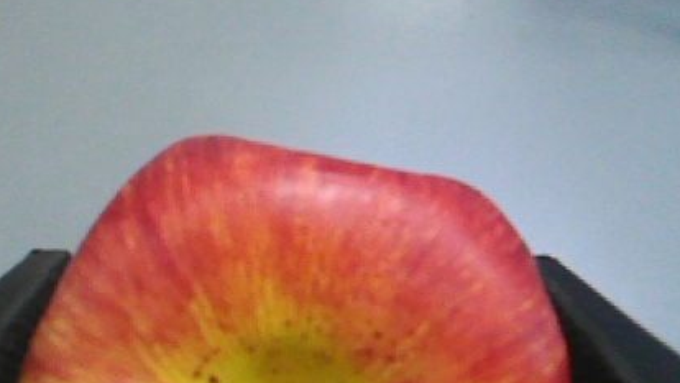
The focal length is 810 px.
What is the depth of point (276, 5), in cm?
142.7
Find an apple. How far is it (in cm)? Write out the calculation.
Pixel: (286, 339)
Edges: (35, 332), (560, 332)
Size in the image = 560 - 35 = 525 px
Actual size: about 6.2 cm
Depth = focal length * actual size / size in the image = 810 * 6.2 / 525 = 9.6 cm
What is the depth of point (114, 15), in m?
1.45
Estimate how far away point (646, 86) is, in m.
1.28
